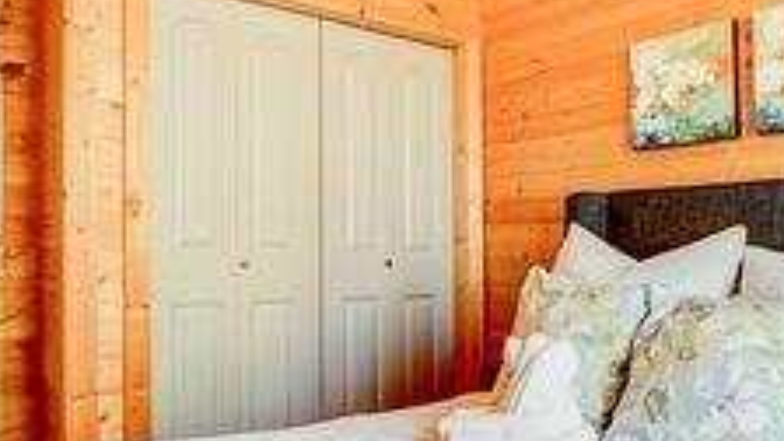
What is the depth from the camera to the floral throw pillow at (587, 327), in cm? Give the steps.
Opposite edges: (643, 285), (593, 426)
Actual span across the line of sight ≈ 32.5 cm
Apparent span = sqrt((643 - 593)^2 + (426 - 285)^2) = 150 px
Focal length ≈ 750 px
Distance from the camera = focal length * actual span / apparent span = 750 * 32.5 / 150 = 162.5 cm
